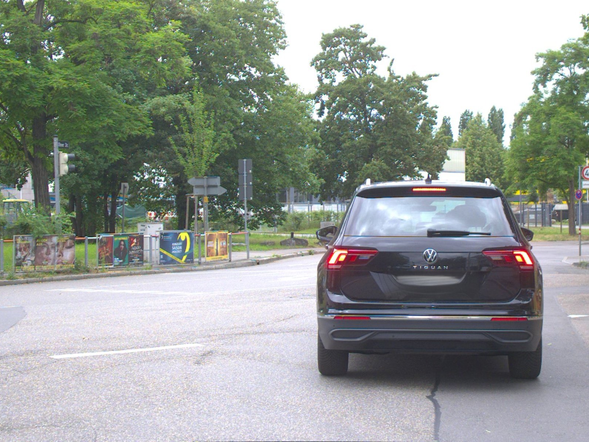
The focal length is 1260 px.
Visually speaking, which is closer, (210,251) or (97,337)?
(97,337)

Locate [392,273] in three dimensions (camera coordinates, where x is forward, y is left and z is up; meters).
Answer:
(9.52, -0.74, -0.39)

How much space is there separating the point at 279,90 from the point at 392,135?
944 cm

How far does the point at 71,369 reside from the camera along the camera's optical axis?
36.2ft

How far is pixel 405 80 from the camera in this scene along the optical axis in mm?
68159

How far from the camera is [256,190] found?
52300 millimetres

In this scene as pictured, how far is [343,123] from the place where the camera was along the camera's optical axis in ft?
229

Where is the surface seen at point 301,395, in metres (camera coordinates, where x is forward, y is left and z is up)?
(9.35, -0.05, -1.29)

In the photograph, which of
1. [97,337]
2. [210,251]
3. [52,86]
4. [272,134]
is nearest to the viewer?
[97,337]

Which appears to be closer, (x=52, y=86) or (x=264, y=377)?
(x=264, y=377)

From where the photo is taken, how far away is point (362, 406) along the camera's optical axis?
8.95 meters

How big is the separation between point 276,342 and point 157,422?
4704 mm

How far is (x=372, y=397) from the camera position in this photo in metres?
9.33

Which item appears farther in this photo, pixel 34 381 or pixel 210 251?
pixel 210 251

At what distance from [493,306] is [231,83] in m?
46.4

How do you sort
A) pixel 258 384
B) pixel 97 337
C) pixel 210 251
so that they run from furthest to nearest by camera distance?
pixel 210 251 → pixel 97 337 → pixel 258 384

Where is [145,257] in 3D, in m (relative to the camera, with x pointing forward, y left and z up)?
(33.91, 4.01, -0.97)

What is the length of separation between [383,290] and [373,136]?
2328 inches

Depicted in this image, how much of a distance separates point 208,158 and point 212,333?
3699cm

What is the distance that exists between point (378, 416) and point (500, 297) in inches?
58.1

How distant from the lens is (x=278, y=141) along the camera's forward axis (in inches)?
2213

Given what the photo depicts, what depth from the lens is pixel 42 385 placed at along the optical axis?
10.1m

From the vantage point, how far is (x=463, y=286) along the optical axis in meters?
9.46
